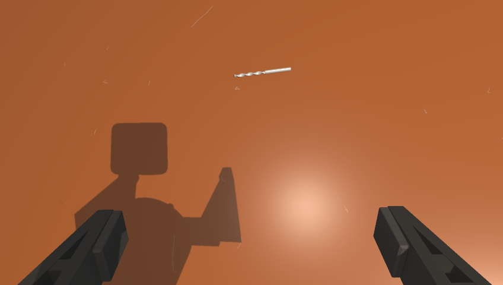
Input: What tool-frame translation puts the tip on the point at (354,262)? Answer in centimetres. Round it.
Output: 8 centimetres right; 13 centimetres down; 11 centimetres forward
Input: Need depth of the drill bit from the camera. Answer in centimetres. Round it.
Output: 31 centimetres
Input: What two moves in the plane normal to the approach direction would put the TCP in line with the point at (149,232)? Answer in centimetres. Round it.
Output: 9 centimetres left; 14 centimetres down
